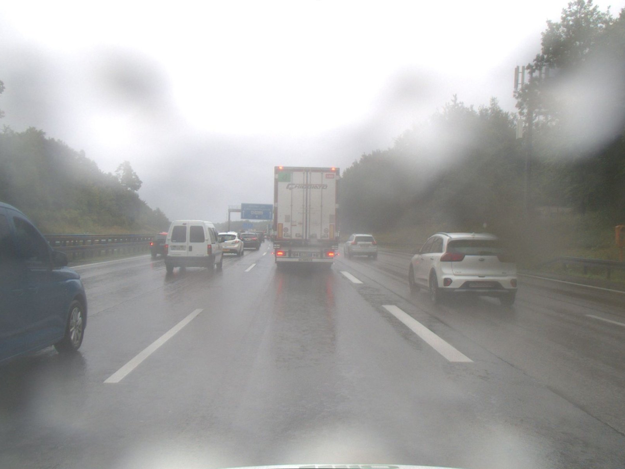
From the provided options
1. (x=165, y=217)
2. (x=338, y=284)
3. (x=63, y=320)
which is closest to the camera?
(x=63, y=320)

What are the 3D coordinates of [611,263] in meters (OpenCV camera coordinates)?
(11.28, 1.04, 23.72)

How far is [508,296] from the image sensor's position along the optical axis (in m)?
12.5

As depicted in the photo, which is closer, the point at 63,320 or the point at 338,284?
the point at 63,320

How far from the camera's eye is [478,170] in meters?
71.9

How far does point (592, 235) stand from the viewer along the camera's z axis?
33739 millimetres

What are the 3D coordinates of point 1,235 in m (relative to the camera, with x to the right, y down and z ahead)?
(-2.93, 0.01, 5.95)

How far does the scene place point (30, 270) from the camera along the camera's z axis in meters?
6.56

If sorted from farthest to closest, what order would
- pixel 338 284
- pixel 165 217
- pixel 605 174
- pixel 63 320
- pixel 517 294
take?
pixel 605 174
pixel 338 284
pixel 165 217
pixel 517 294
pixel 63 320

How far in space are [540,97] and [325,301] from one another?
22.4 metres

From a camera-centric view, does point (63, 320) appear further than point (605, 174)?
No

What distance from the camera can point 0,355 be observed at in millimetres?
5918

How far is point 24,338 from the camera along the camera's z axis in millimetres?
6176

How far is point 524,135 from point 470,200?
39.9 feet

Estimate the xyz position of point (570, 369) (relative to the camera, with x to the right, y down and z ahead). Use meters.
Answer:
(2.99, 1.49, 7.29)

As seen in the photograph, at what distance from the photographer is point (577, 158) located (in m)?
35.2

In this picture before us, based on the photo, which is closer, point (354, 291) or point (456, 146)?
point (354, 291)

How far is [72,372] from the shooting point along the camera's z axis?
298 inches

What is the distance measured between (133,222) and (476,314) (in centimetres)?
1406

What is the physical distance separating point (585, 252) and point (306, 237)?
589 inches

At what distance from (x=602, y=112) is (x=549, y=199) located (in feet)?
140

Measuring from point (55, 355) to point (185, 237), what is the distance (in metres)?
15.7

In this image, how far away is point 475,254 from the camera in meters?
12.7
